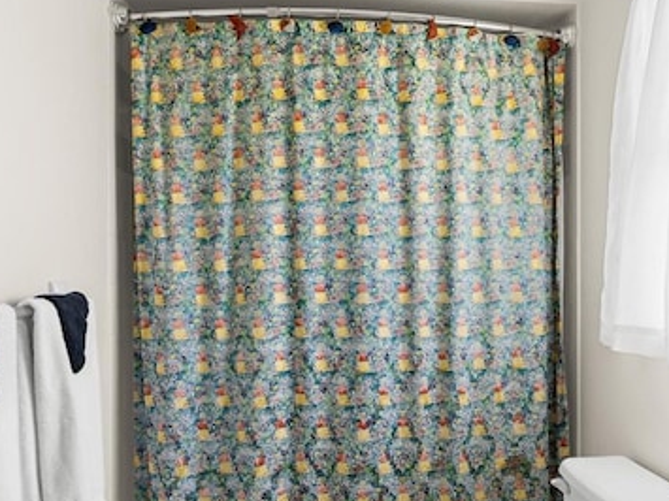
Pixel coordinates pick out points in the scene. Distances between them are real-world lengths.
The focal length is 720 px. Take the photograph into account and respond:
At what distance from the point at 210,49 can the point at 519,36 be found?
37.3 inches

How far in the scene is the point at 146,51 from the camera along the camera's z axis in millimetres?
2219

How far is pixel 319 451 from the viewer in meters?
2.17

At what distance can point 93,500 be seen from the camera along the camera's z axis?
4.43 ft

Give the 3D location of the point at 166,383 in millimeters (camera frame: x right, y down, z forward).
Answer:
(-488, 391, 2155)

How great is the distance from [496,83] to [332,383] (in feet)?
3.45

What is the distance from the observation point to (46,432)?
1.30 meters

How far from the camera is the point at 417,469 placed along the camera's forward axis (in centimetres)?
216

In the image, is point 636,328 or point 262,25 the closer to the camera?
point 636,328

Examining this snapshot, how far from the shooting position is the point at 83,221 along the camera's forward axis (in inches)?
77.5

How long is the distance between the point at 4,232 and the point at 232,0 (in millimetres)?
1155

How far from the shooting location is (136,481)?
2217 mm

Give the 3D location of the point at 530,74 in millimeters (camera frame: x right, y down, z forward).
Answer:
(613, -549, 2241)

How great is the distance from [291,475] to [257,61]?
4.10 feet

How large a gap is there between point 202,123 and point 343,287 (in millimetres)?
643

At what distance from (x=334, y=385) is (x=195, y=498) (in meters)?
0.53

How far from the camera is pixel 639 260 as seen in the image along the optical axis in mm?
1590

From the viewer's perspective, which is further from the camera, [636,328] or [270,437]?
[270,437]

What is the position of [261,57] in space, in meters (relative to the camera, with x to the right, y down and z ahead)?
(-0.21, -0.57, 2.21)

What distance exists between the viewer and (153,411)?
2.16 m

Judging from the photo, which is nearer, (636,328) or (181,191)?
(636,328)
